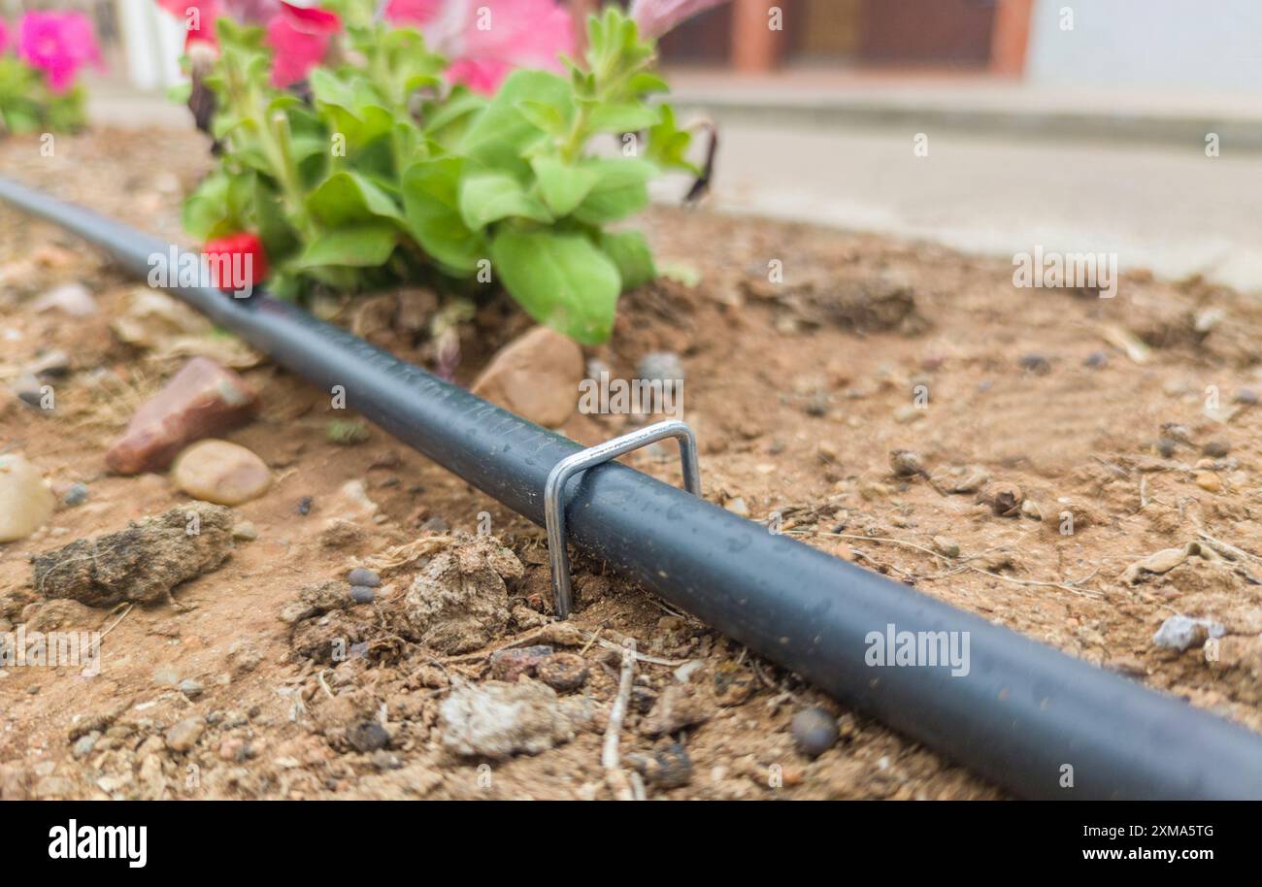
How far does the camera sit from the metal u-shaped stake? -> Approximately 0.360 m.
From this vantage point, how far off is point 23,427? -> Approximately 0.467 m.
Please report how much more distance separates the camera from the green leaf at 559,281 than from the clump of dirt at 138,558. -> Approximately 0.066 m.
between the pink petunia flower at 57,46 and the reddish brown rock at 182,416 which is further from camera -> The pink petunia flower.
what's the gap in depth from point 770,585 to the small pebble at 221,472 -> Approximately 0.096 m.
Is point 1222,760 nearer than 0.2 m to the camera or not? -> Nope.
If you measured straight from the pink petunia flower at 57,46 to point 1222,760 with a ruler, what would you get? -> Approximately 0.841 m.
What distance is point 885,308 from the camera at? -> Approximately 0.533 m.
